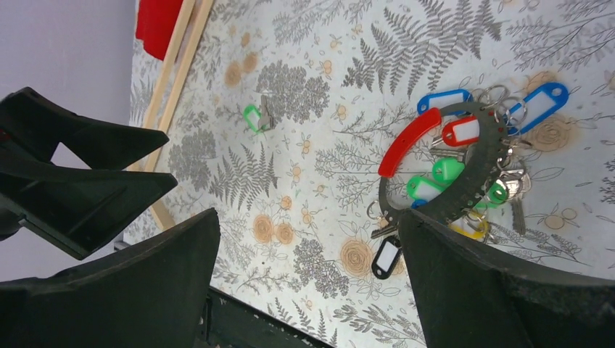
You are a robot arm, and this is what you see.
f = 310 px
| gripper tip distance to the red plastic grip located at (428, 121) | 19 cm |
